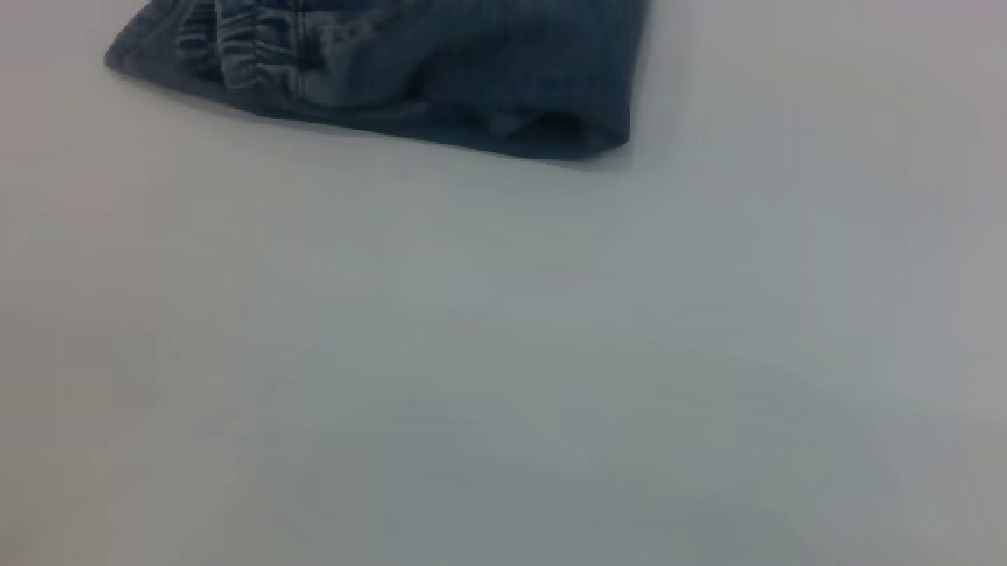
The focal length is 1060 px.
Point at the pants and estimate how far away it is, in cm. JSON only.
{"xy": [403, 72], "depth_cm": 49.3}
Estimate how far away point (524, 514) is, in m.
0.42
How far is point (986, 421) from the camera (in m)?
0.43
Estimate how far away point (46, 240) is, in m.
0.49
